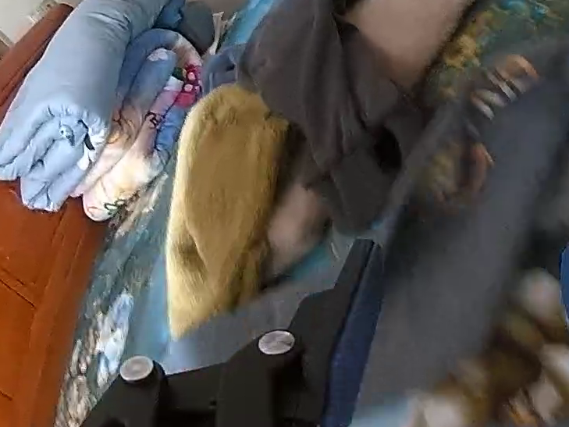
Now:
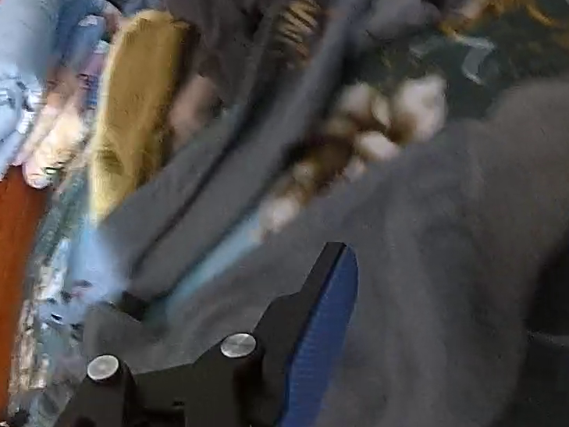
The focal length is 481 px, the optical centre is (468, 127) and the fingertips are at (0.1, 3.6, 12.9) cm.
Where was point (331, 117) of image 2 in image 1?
[508, 313]
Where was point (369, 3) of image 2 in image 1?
[555, 174]
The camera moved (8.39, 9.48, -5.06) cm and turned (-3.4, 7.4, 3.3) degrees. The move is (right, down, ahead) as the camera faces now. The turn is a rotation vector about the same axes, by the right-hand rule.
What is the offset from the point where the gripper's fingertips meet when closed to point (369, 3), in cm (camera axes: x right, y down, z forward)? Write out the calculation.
Match in image 1: (555, 174)
Lens distortion: small
Without the rotation = (555, 174) rotated by (3.4, -7.4, -3.3) degrees = (493, 142)
Shift in y = 142 − 3 = 139 px
Pixels from centre = 142 − 127 = 15 px
Depth = (focal length × move down − pixels from centre × move ahead) ÷ shift = (481 × 9.48 − 15 × (-5.06)) ÷ 139 = (4559.88 − (-75.9)) ÷ 139 = 4635.78 ÷ 139 = 33.4 cm
Right of the camera ≈ -7.2 cm
Down from the camera ≈ -9.0 cm
From the fingertips = (right, down, depth) − fingertips = (-7.2, -9.0, 33.4) − (0.1, 3.6, 12.9) = (-7.3, -12.6, 20.5) cm
Between the fingers? no
